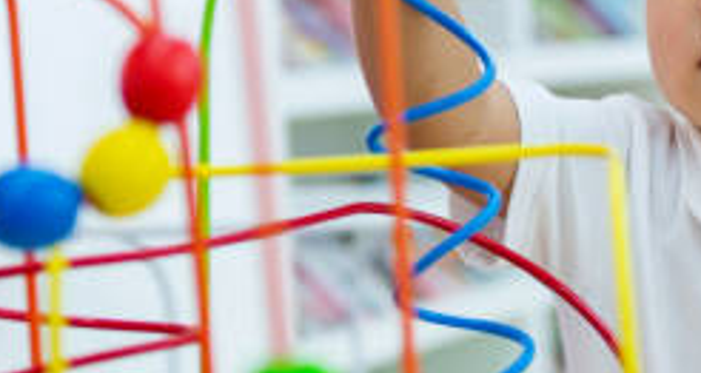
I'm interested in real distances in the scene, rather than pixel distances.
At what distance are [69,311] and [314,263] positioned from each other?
89 centimetres

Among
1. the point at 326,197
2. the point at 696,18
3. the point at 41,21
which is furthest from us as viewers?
the point at 326,197

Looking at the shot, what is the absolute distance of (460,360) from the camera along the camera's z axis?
8.87 ft

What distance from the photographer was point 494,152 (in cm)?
49

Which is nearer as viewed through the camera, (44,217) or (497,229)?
(44,217)

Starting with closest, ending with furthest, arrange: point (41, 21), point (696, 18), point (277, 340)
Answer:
point (277, 340) → point (696, 18) → point (41, 21)

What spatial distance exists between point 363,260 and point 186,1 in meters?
0.64

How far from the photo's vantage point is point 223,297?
1.88 metres

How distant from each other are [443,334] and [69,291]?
3.68 ft

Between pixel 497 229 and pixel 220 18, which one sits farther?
pixel 220 18

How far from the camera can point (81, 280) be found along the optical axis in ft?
4.98

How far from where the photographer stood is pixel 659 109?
922 millimetres

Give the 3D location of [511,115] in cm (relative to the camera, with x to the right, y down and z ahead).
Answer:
(8, -3, 84)

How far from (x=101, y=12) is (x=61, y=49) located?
0.07m

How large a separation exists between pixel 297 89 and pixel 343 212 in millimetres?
1693

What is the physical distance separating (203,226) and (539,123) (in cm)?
33

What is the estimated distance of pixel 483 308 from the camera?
2.60 m

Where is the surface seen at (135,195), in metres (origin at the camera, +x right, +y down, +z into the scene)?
(-0.05, 0.00, 0.41)

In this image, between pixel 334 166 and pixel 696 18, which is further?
pixel 696 18

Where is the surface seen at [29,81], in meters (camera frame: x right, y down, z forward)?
(-0.29, -0.10, 1.69)

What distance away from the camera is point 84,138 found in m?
1.80

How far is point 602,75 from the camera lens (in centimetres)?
286

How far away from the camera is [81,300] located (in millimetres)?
1522
